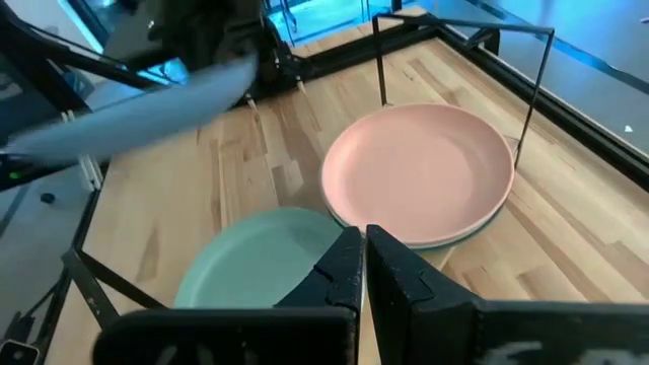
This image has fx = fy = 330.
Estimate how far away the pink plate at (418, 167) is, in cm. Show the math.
Physical size: about 18.0 cm
Edge pixels: (333, 143), (504, 200)
Size in the image = sqrt((504 - 333)^2 + (200 - 143)^2) = 180 px
Distance from the camera = focal length * physical size / size in the image = 330 * 18.0 / 180 = 33.0 cm
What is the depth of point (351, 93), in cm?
62.5
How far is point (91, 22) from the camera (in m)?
2.88
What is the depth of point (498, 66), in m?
0.57
